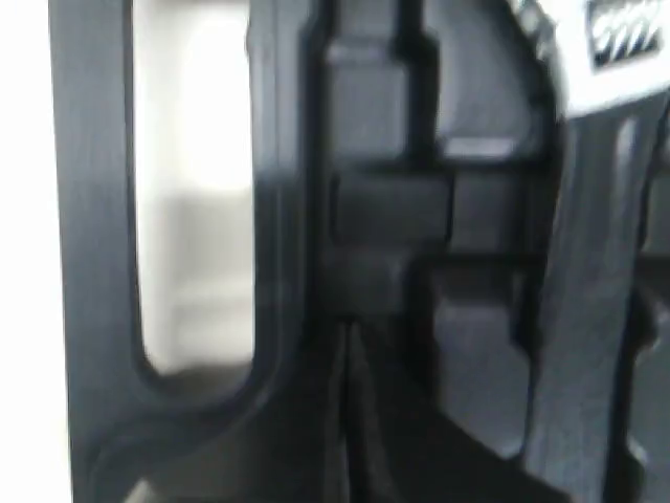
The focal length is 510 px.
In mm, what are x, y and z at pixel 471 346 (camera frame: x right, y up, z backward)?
(29, -25, -111)

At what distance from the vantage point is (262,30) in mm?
100

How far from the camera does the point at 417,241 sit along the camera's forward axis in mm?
114

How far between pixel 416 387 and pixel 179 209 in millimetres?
64

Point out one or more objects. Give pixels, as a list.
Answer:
- slot handle (194, 189)

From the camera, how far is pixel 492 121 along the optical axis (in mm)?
109

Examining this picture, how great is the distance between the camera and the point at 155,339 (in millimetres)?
119

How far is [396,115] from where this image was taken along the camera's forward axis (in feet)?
0.361

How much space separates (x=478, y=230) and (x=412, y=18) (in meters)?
0.047

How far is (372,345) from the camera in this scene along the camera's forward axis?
102 mm

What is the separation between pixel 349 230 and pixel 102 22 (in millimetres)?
62

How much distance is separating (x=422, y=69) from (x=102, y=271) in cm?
7.6

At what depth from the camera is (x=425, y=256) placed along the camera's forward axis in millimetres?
115

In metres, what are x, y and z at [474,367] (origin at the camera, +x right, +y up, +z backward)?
(0.030, -0.029, -0.112)

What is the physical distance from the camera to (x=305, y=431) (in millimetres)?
71
